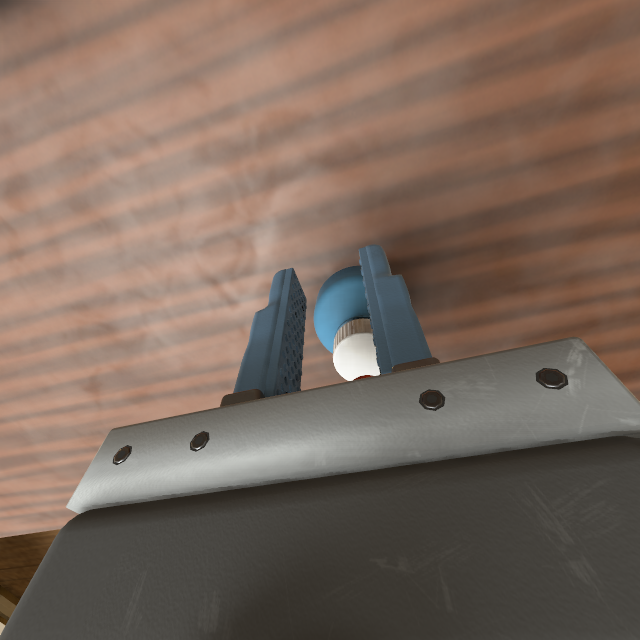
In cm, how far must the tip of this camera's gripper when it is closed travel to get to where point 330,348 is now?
6.3

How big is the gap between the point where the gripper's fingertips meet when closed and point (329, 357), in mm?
100

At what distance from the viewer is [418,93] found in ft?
0.540

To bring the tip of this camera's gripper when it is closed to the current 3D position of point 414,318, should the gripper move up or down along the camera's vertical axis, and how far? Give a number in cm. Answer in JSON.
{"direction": "down", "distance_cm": 2.1}

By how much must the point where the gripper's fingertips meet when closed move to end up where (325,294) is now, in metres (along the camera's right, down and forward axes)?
(-0.002, 0.006, 0.040)

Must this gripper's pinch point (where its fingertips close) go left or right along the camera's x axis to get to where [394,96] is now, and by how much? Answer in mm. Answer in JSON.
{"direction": "right", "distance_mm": 33}

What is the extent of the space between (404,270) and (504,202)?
67 millimetres

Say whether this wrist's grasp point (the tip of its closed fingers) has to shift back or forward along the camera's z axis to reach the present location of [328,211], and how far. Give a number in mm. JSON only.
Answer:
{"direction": "forward", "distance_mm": 41}

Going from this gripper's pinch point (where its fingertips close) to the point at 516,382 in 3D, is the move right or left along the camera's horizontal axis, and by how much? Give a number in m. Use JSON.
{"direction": "right", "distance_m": 0.030}

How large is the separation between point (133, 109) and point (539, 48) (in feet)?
0.691

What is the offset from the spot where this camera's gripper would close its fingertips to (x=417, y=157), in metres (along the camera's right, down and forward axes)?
(0.049, -0.069, 0.025)

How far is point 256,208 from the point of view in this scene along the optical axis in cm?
19.6

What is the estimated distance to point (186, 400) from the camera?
0.269 m

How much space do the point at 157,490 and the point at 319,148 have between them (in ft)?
0.579

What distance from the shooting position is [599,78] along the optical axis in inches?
6.18

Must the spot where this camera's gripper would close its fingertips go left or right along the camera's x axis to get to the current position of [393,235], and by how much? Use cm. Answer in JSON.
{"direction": "right", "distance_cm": 4.0}

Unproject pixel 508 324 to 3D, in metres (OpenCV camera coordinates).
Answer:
(0.129, 0.003, 0.218)

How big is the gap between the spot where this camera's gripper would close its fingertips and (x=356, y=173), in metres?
0.071

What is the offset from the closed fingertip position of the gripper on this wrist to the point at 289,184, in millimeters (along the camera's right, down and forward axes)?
(-23, -58, 35)

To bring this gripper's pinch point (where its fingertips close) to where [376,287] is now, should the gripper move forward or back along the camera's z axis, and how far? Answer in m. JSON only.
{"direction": "back", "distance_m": 0.038}
